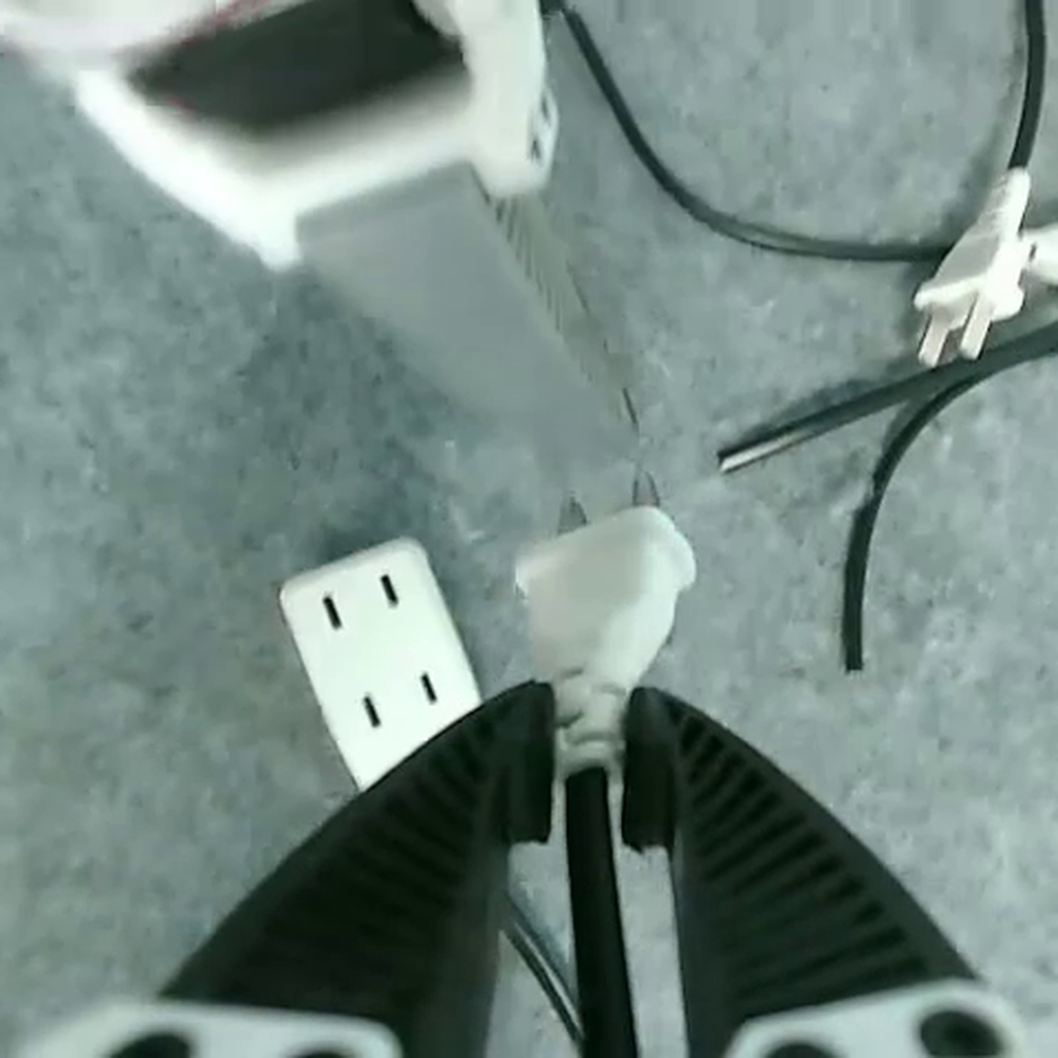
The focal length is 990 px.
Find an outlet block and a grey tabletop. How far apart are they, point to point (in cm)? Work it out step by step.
Outlet block: at (373, 649), depth ~ 20.0 cm
Grey tabletop: at (135, 439), depth ~ 21.4 cm
Gap in the image plane ~ 7.0 cm
Depth gap = 21.4 - 20.0 = 1.4 cm
Distance = sqrt(gap in the image plane**2 + depth gap**2) = sqrt(7.0**2 + 1.4**2) = 7.1 cm
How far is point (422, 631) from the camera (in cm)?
20.3
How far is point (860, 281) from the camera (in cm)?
25.2
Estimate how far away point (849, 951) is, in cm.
8.6
